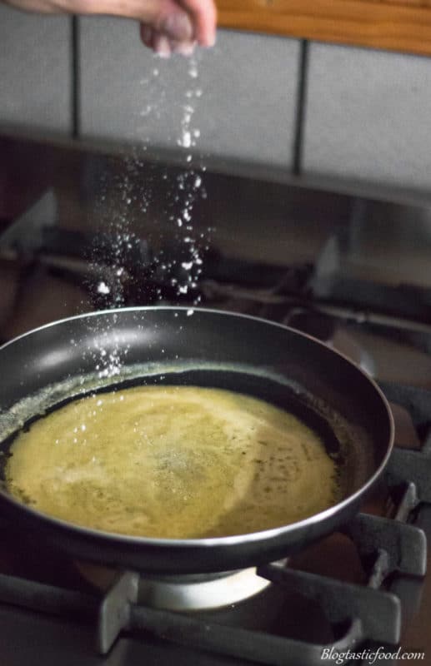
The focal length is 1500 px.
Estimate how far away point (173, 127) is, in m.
1.158
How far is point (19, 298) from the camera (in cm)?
109.9
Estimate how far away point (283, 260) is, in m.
1.121
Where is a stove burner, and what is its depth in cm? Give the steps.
Pixel: (184, 588)
Edges: (82, 575), (264, 588)
Size in pixels = √((264 - 82)² + (588 - 575)²) = 182 px
Real size ≈ 10.0 cm
Distance = focal length · real size / size in pixels = 1500 · 10.0 / 182 = 82.4 cm
